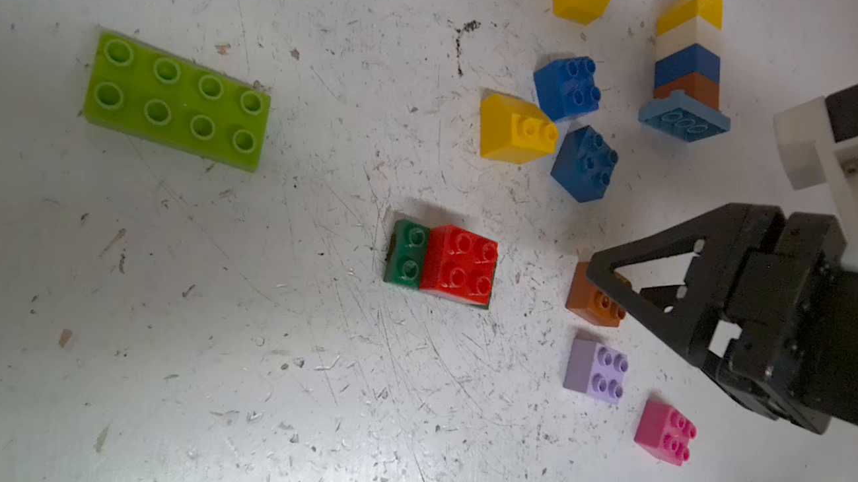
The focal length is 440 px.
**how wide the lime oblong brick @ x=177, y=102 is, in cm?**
Something like 3.4 cm.

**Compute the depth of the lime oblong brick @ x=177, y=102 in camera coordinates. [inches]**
It's roughly 6.9 in from the lens.

